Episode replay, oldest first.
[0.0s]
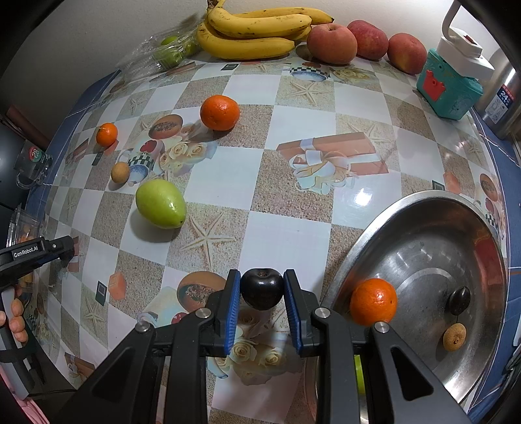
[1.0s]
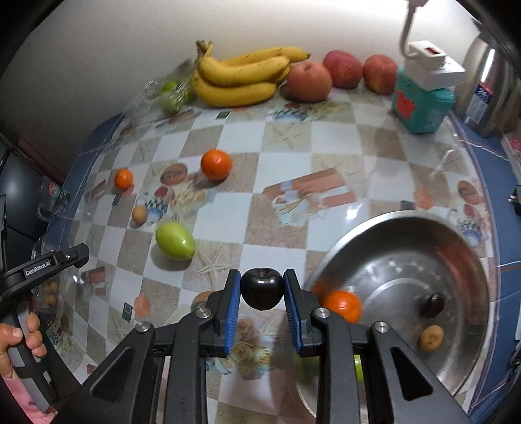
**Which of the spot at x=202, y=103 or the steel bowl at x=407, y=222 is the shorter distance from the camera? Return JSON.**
{"value": "steel bowl at x=407, y=222"}

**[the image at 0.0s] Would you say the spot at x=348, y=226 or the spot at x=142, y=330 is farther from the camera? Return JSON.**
{"value": "spot at x=348, y=226"}

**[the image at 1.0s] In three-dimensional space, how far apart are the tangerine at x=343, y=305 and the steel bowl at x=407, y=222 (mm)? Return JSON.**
{"value_mm": 100}

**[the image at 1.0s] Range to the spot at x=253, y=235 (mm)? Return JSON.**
{"value_mm": 213}

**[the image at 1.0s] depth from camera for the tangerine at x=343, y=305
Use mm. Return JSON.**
{"value_mm": 142}

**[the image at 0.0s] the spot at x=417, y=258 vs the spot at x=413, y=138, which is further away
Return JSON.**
{"value": "spot at x=413, y=138"}

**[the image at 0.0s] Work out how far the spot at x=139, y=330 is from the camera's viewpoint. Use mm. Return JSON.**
{"value_mm": 60}

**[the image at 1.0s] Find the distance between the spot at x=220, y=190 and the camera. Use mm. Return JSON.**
{"value_mm": 244}

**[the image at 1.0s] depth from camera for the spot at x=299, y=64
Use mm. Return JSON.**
{"value_mm": 235}

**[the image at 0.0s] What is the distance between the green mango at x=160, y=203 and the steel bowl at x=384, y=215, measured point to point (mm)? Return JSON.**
{"value_mm": 163}

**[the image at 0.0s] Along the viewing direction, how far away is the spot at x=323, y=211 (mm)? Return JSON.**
{"value_mm": 154}

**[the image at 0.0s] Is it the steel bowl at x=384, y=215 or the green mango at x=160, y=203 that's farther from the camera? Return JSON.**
{"value": "green mango"}

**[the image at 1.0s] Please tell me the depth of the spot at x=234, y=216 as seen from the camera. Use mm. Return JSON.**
{"value_mm": 226}

